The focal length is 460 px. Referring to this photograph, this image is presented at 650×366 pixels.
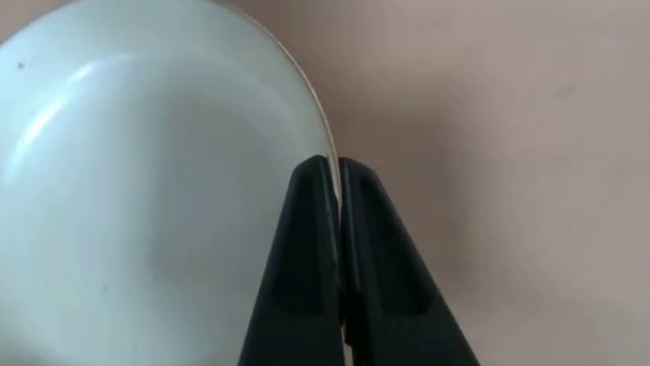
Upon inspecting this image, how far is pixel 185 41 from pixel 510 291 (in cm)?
12.7

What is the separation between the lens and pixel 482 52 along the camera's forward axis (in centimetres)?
15.3

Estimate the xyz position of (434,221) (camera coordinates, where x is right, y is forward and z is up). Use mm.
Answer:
(33, 143, -12)

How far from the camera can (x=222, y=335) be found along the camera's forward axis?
14.2 centimetres

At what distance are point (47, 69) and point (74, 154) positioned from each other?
0.100 ft

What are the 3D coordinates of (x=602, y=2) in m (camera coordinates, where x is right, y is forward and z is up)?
(0.088, 0.151, 0.057)

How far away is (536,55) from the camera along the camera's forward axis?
0.15 meters

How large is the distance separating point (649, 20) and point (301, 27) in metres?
0.11

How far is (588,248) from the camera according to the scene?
13.5cm

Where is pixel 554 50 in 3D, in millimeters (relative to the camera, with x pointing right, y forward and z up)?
(72, 150, 42)

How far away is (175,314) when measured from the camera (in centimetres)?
14.7

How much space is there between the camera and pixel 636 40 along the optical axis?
14.7 cm

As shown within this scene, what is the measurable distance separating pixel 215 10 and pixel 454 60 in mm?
78

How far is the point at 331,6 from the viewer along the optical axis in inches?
6.50

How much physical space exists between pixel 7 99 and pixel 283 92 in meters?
0.10

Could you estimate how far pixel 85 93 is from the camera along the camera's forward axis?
16.0 centimetres

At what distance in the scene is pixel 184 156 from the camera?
0.15 meters

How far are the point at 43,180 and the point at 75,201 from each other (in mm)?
15
